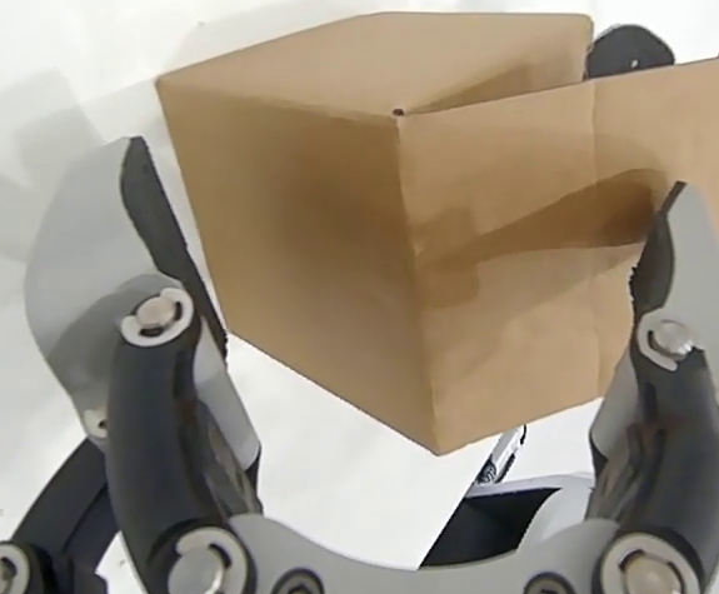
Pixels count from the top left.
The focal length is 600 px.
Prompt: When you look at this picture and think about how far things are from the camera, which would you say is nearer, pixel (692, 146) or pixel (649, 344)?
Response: Pixel (649, 344).

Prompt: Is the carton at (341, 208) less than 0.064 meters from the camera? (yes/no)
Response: No.

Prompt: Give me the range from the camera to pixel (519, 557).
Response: 0.066 meters.

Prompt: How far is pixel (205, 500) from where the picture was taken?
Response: 0.074 meters.

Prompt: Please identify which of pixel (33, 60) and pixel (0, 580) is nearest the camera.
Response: Pixel (0, 580).

